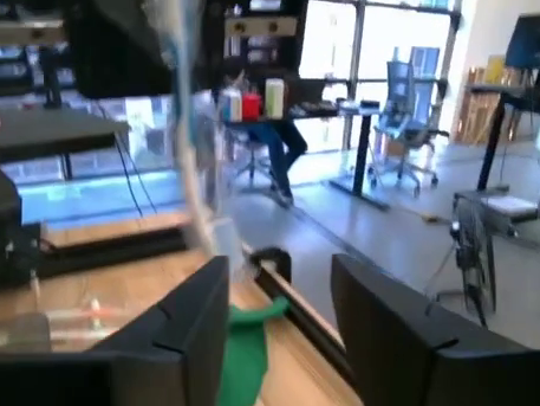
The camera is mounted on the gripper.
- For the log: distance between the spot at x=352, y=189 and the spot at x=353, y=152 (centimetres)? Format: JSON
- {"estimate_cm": 116}
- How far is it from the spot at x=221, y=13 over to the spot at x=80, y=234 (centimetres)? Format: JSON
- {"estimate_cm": 63}
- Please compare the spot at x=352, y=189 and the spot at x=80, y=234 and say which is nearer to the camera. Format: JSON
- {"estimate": "spot at x=80, y=234"}
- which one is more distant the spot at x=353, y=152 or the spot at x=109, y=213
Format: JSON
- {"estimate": "spot at x=353, y=152"}
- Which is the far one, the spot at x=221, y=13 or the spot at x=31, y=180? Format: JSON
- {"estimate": "spot at x=31, y=180"}
